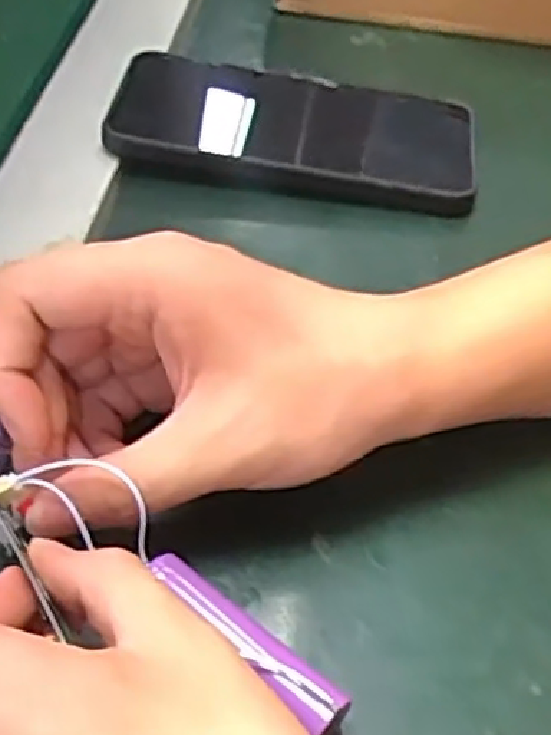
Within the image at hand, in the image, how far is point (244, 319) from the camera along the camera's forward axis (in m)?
0.257

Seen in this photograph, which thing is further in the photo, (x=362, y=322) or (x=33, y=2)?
(x=33, y=2)

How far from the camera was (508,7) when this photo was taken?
518mm

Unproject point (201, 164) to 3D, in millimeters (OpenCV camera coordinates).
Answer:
(-33, -86, 404)

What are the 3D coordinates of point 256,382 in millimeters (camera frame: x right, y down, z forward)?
(-6, 4, 256)

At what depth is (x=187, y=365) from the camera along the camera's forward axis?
258 mm

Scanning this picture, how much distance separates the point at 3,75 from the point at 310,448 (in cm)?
150.1

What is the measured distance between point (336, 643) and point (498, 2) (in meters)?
0.382

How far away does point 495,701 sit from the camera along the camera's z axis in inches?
9.94

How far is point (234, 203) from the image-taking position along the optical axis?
1.346ft

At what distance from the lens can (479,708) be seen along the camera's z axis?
25.0 cm

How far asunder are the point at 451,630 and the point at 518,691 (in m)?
0.024

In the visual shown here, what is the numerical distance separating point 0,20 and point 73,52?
1.163 metres

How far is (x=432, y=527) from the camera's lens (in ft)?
0.963

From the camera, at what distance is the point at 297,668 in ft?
0.768

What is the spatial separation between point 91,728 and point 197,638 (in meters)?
0.042

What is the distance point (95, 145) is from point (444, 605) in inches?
9.94

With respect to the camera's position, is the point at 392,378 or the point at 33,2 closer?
the point at 392,378

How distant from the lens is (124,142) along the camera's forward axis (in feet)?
1.319

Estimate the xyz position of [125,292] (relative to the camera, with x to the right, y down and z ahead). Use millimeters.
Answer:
(-41, -20, 249)
